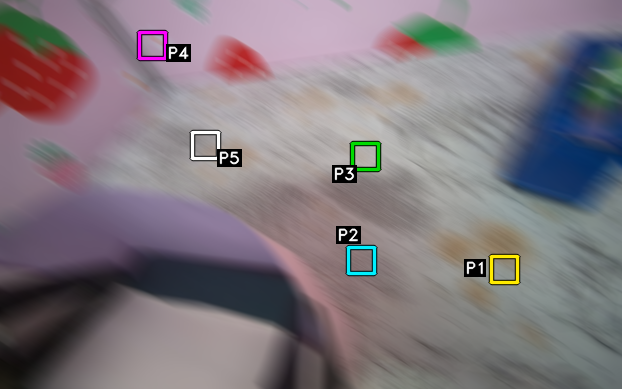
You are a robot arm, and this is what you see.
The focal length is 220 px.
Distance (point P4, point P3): 25.7 inches.
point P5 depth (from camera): 16.7 inches.
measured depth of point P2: 9.1 inches.
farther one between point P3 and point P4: Point P4.
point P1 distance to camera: 7.7 inches.
